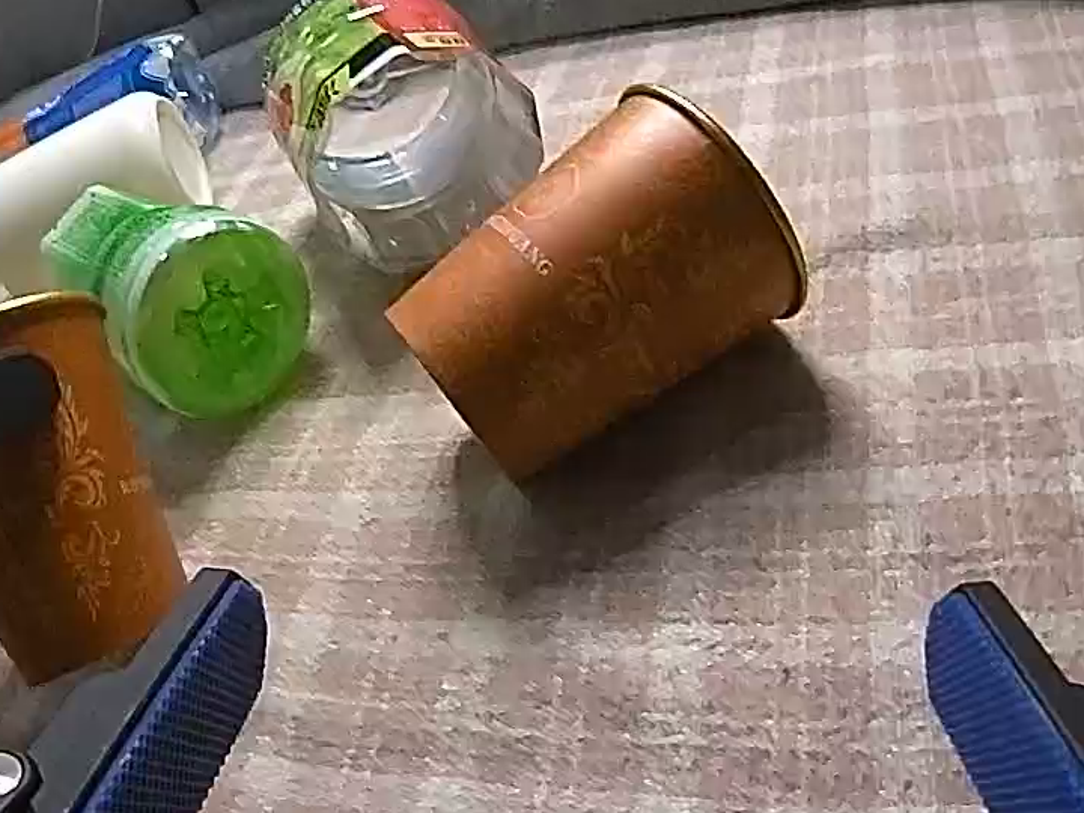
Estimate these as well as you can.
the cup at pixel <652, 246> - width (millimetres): 57
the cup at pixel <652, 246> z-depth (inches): 8
